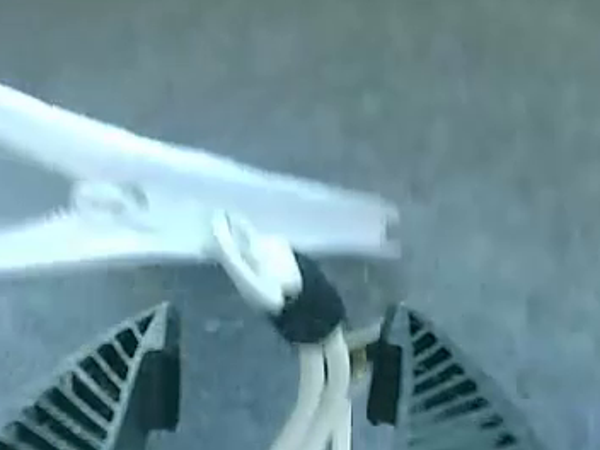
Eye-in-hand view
Q: the depth at the point at (171, 101)? In mm, please.
A: 403 mm
Q: Which sits further from the lens, the point at (461, 445) or the point at (152, 63)?
A: the point at (152, 63)
Q: Depth-wise, the point at (447, 16) or the point at (546, 399): which comes first?
A: the point at (546, 399)
Q: Can you tell how far the point at (154, 288) is from the camera? In mm, please.
A: 339 mm
Q: depth from camera for the point at (324, 109)
In mm, please.
A: 375 mm
Q: How far off is the point at (324, 109) from the point at (461, 445)? In mm, please.
A: 290 mm
Q: What's the spatial distance between the point at (154, 288) and the point at (171, 101)? In mm, please.
A: 114 mm
Q: How long would a straight line from the point at (546, 399) to the point at (447, 16) be? In mm, please.
A: 202 mm
